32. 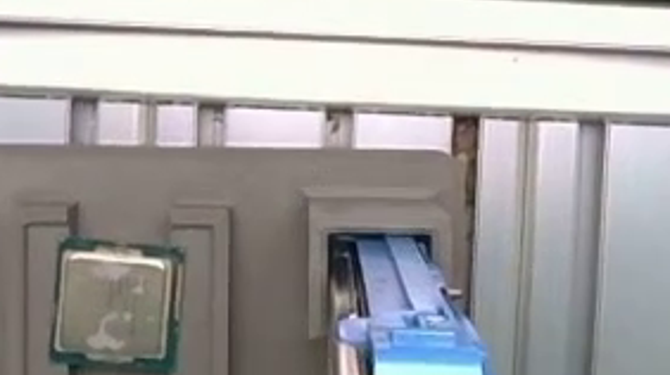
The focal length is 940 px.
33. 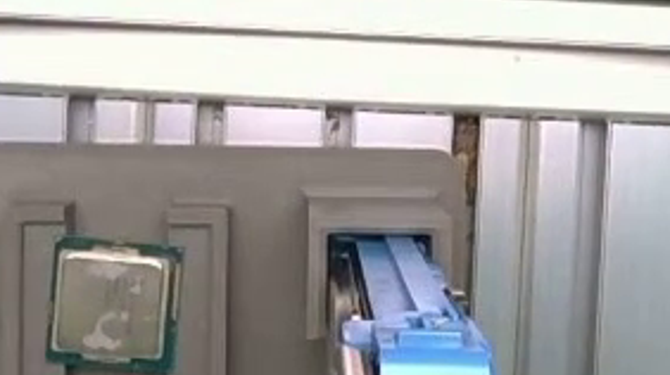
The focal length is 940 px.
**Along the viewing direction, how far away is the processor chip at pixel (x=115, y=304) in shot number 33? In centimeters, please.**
26.9 centimeters

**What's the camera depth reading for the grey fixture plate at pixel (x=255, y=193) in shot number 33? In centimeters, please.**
28.2 centimeters

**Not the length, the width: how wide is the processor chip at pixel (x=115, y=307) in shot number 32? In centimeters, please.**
3.5 centimeters

